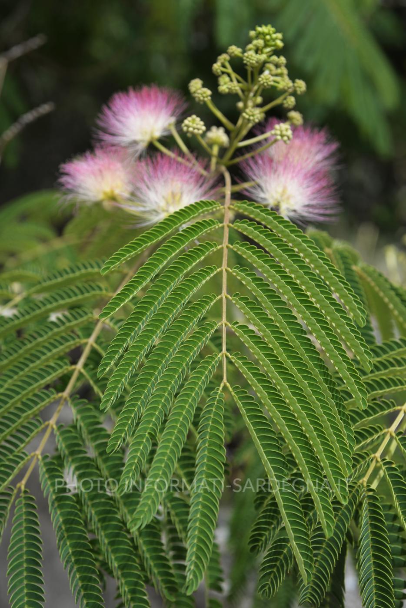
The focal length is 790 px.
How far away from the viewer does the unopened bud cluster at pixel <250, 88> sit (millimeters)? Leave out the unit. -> 419
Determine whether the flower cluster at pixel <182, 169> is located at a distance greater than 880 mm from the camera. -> nope
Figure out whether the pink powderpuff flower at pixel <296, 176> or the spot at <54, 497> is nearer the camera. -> spot at <54, 497>
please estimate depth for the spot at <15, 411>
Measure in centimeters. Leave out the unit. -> 38.8
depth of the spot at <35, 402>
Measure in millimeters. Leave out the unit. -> 392
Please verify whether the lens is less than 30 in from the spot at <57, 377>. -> yep
